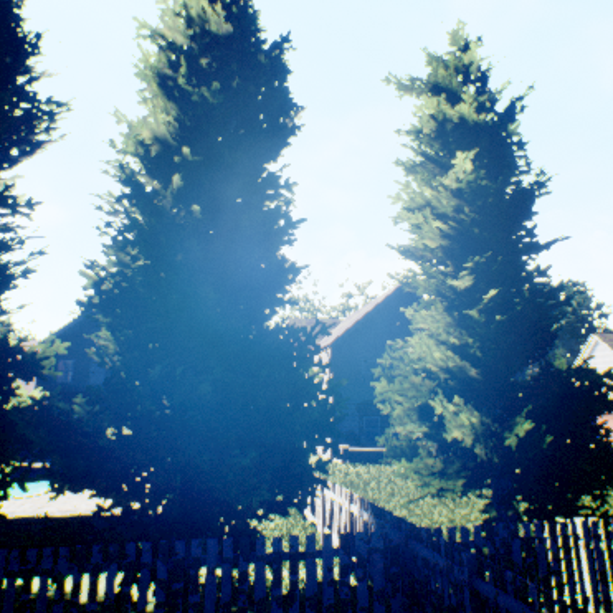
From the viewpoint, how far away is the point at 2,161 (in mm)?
10635

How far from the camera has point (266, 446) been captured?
8236 mm

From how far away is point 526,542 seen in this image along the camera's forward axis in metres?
8.28

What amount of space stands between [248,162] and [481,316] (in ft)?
18.5

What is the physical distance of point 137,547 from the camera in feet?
26.5

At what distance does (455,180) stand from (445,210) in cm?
76

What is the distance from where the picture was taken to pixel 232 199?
951 cm

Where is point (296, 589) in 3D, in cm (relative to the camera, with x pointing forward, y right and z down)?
(735, -13, 355)

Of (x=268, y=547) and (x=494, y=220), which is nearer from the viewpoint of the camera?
(x=494, y=220)

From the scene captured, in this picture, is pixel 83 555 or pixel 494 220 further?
pixel 494 220

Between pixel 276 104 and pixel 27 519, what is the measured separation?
31.4 ft

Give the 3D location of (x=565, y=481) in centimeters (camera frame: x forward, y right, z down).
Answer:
(1122, 519, 341)

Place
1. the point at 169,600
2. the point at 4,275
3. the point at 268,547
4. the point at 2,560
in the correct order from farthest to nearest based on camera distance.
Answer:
1. the point at 268,547
2. the point at 4,275
3. the point at 169,600
4. the point at 2,560

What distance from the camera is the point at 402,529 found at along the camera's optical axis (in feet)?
26.8

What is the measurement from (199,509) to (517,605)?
4160 millimetres

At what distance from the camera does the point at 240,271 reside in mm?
8718

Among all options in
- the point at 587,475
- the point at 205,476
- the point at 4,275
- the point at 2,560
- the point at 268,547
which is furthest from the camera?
the point at 268,547

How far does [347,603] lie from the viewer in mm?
7481

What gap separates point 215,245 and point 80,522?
4355 mm

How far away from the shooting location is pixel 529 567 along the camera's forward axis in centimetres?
822

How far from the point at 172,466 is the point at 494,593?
4129 mm

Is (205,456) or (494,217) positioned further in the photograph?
(494,217)

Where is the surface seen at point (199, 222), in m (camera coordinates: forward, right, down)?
(8.21, -1.69, -1.36)
